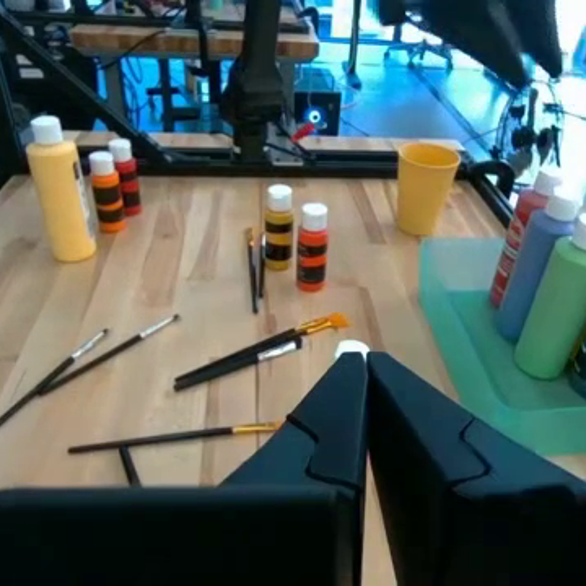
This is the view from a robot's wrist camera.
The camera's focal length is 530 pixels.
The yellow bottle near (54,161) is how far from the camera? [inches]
22 inches
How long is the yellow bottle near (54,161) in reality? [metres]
0.16 metres
